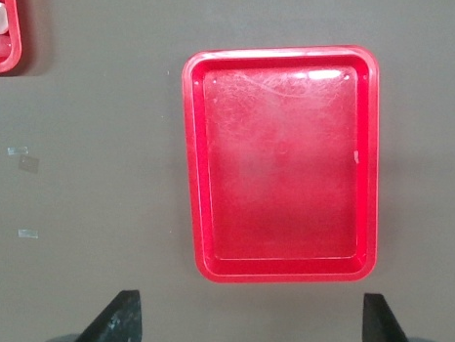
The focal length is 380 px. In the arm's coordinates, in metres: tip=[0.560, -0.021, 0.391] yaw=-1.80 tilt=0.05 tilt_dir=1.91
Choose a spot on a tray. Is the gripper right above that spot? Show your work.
Tray: pixel (284, 163)
Where the gripper would land: (283, 165)
Offset right in the image ≈ 0.002 m
Offset up in the image ≈ 0.003 m
Image right, in the arm's axes = (cos(yaw), sin(yaw)) = (cos(-1.80), sin(-1.80)) = (-0.227, -0.974)
Image up, in the arm's axes = (-sin(yaw), cos(yaw)) = (0.974, -0.227)
Move = offset right × image right + offset up × image up = 0.002 × (-0.227, -0.974) + 0.003 × (0.974, -0.227) = (0.002, -0.003) m
New position = tip + move = (0.560, -0.021) + (0.002, -0.003) = (0.562, -0.024) m
Distance to move = √(0.002² + (-0.003)²) = 0.004 m
Lined up (within 0.02 m)? 0.004 < 0.02, so yes
